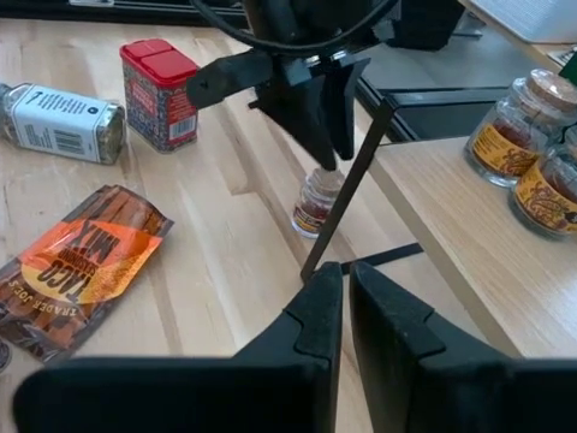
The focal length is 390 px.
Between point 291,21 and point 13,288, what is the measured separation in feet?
0.844

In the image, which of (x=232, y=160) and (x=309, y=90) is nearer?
(x=309, y=90)

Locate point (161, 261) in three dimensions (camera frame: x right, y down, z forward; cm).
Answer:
(-9.9, 3.5, 31.3)

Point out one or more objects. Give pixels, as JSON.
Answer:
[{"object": "small clear jar", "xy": [317, 201]}]

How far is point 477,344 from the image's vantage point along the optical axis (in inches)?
2.42

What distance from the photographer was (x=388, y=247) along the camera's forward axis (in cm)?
37.8

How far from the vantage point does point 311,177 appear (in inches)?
13.38

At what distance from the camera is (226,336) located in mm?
287

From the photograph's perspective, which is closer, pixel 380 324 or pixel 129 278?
pixel 380 324

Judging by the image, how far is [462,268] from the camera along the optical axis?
0.589ft

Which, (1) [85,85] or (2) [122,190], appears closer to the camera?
(2) [122,190]

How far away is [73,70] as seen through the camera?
43.8 centimetres

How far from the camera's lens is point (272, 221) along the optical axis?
365 mm

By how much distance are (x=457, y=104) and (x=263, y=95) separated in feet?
0.425

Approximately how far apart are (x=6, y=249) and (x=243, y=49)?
39.2 cm

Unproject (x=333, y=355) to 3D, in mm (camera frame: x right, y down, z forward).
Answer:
(7, 22, 62)

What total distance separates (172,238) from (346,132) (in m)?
0.167

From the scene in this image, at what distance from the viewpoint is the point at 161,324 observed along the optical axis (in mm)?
282
